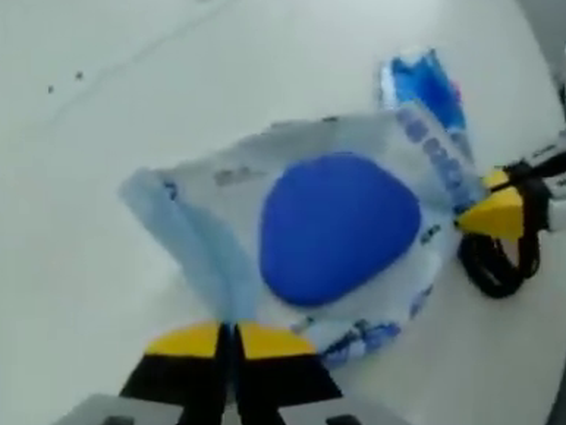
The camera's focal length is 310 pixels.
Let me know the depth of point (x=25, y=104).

Around 21.0 cm.

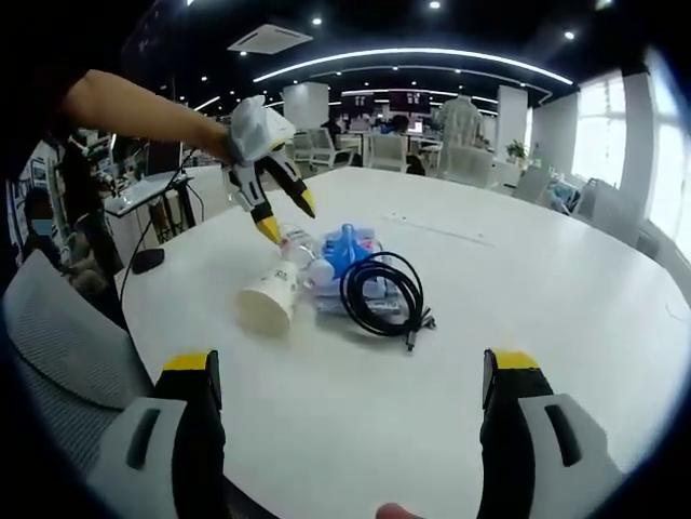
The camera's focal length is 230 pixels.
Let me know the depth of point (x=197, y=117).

Around 21.9 cm.

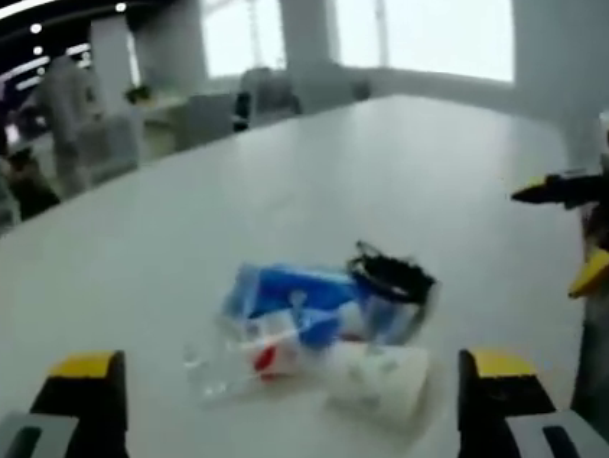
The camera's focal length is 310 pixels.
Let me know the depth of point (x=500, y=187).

Around 61.4 cm.

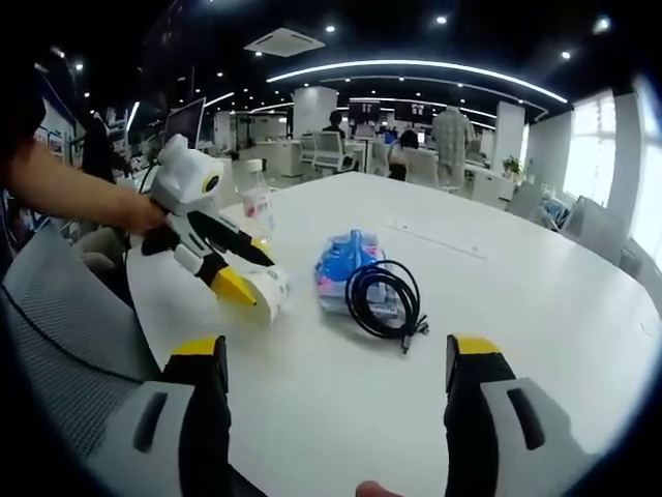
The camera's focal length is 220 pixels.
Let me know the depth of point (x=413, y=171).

Around 209.2 cm.

